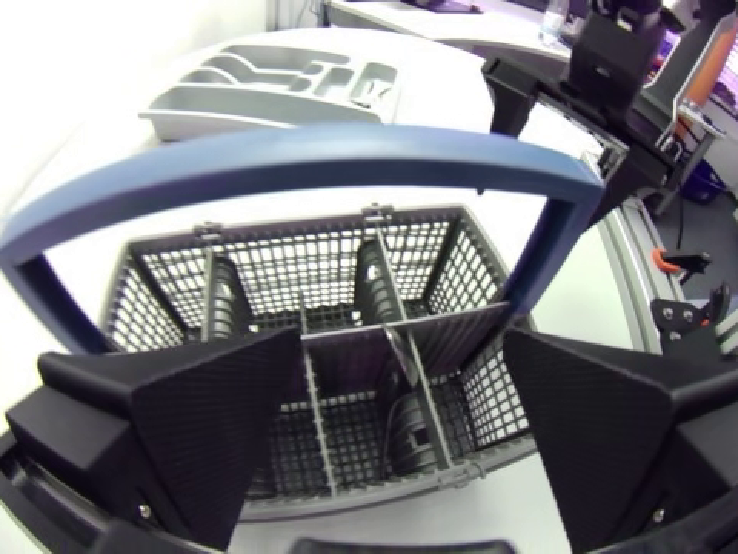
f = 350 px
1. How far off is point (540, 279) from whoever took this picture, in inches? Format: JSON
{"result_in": 5.6}
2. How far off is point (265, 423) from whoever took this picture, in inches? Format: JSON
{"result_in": 3.7}
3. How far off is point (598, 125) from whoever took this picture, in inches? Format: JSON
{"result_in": 6.9}
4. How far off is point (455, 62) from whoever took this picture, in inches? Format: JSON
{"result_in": 26.7}
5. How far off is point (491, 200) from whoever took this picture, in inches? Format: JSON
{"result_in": 15.6}
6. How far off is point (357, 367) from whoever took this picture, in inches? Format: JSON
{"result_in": 7.9}
